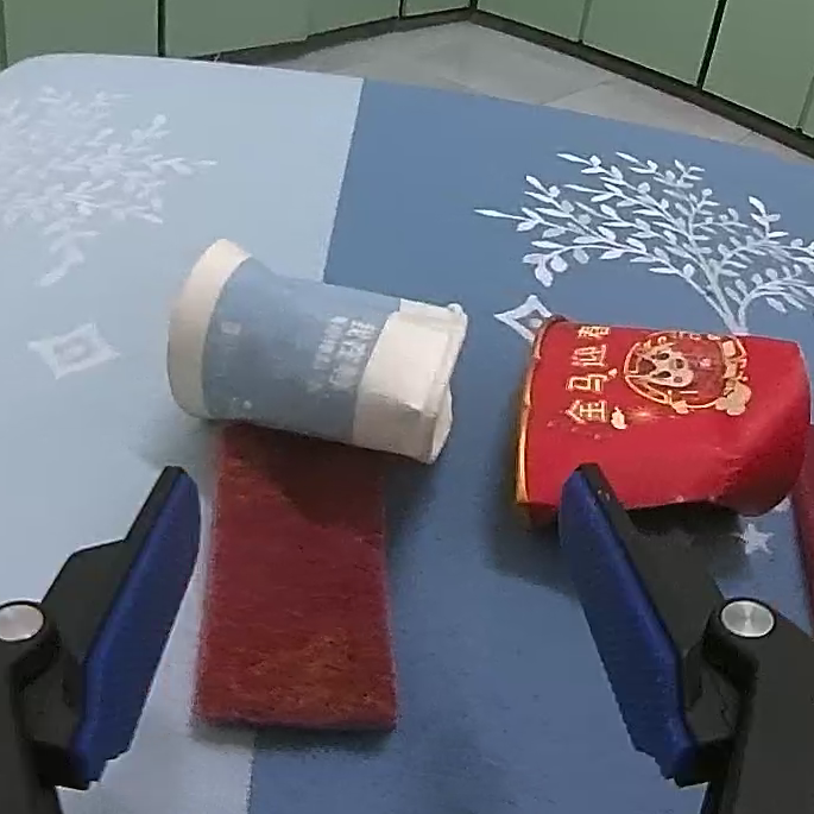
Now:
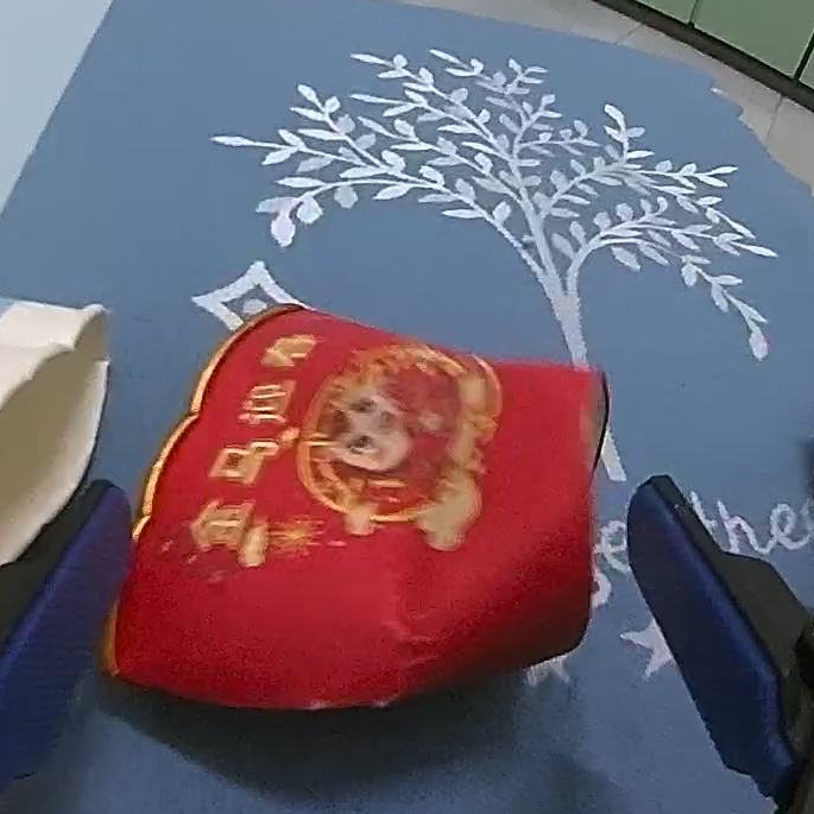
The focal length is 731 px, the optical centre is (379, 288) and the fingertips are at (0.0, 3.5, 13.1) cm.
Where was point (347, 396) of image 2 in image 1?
[648, 351]
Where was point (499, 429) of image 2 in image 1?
[749, 364]
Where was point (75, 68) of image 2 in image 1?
[348, 150]
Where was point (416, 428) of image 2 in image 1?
[696, 366]
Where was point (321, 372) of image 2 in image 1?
[623, 340]
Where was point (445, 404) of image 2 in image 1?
[712, 354]
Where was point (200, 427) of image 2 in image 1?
[544, 368]
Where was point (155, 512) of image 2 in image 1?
[533, 409]
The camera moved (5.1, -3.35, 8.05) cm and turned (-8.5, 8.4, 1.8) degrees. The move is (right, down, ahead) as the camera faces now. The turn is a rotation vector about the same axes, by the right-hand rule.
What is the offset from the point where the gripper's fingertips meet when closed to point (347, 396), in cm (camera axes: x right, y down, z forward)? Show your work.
In image 1: (648, 351)
Lens distortion: too large to triangulate
Depth by eye ≈ 12.8 cm
Right of the camera = (x - centre x) · depth / focal length = (347 - 379) · 12.8 / 731 = -0.6 cm
Down from the camera = (y - centre y) · depth / focal length = (396 - 288) · 12.8 / 731 = 1.9 cm
From the fingertips = (right, down, depth) - fingertips = (-0.6, 1.9, 12.8) - (0.0, 3.5, 13.1) = (-0.6, -1.6, -0.3) cm
Would the fingertips close on that exact spot? maybe
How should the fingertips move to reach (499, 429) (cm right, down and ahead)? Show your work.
In image 1: (749, 364)
Lens distortion: significant, but it mostly cancels in the depth
Without the rotation = (749, 364) rotated by (8.5, -8.4, -1.8) degrees = (622, 245)
Shift in y = 245 - 429 = -184 px
Pixels from centre = 245 - 288 = -43 px
Depth = (focal length · move down - pixels from centre · move ahead) / shift = (731 · (-3.35) - (-43) · 8.05) / (-184) = (-2448.85 - (-346.15)) / (-184) = -2102.7 / (-184) = 11.4 cm
Right of the camera = (x - centre x) · depth / focal length = (499 - 379) · 11.4 / 731 = 1.9 cm
Down from the camera = (y - centre y) · depth / focal length = (429 - 288) · 11.4 / 731 = 2.2 cm
From the fingertips = (right, down, depth) - fingertips = (1.9, 2.2, 11.4) - (0.0, 3.5, 13.1) = (1.9, -1.3, -1.7) cm
Would the fingertips close on that exact spot? maybe
